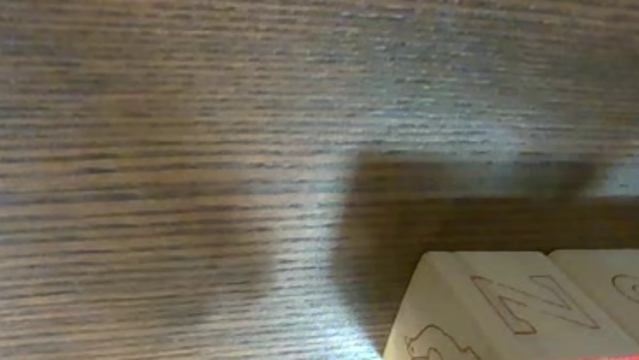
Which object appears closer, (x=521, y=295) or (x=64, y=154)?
(x=64, y=154)

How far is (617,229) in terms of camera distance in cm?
12.1

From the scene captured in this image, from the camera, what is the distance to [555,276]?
4.27 inches

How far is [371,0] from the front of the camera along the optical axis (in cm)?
8.3

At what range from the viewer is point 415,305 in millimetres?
109

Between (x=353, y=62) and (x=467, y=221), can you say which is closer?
(x=353, y=62)

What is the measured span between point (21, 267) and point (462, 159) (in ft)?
0.250

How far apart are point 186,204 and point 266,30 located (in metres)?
0.030

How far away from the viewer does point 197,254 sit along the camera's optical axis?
0.095 m

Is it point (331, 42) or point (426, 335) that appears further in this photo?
point (426, 335)

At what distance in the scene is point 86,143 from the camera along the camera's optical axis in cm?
8.1

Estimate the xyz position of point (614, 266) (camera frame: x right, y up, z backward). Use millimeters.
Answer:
(61, -18, -116)

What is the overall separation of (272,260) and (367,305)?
0.024m

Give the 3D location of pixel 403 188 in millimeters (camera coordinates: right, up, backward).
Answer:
(15, -2, -100)

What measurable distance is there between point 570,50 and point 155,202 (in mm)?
73

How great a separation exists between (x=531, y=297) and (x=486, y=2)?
0.169ft

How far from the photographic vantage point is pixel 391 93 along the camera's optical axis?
0.298 feet

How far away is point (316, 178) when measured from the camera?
94 millimetres

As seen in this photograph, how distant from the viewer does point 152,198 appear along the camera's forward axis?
8.8cm

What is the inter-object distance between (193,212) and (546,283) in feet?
0.220

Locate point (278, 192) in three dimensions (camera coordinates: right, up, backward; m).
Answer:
(-0.007, -0.002, -0.094)
